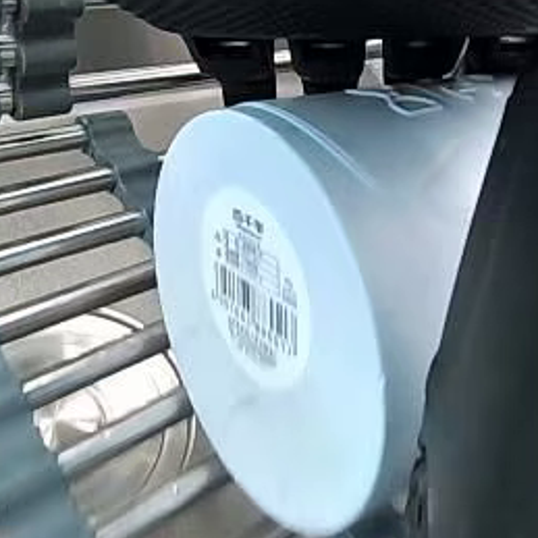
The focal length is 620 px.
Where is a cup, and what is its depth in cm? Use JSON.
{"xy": [314, 214], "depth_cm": 8.2}
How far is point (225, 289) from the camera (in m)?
0.10
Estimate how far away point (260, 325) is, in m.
0.10
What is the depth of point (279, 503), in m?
0.10
